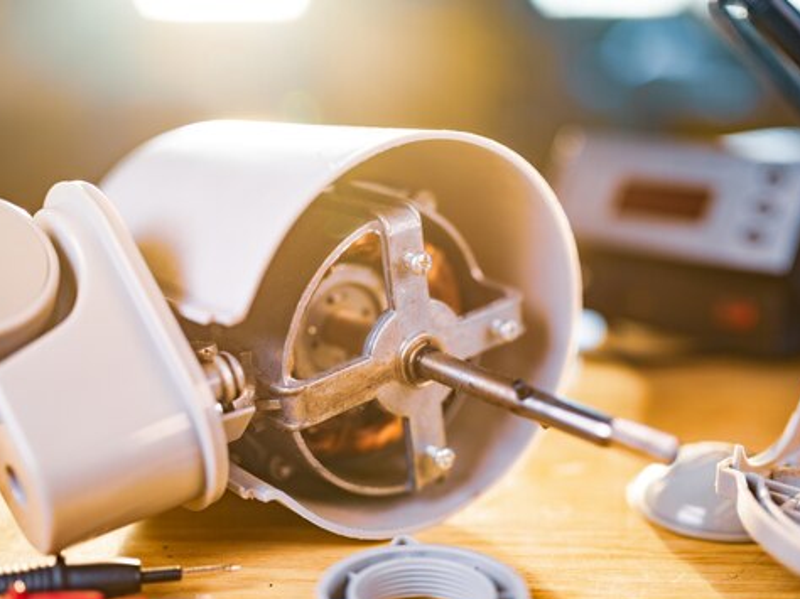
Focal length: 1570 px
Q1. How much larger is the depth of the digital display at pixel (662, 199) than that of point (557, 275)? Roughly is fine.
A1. 0.17 m

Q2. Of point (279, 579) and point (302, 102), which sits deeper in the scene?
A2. point (302, 102)

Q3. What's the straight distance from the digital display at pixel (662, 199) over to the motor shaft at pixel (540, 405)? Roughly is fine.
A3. 0.25 m

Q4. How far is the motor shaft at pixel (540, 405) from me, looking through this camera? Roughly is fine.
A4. 0.39 m

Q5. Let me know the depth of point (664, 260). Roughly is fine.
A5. 0.61 m

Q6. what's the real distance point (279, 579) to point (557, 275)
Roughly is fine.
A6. 0.12 m

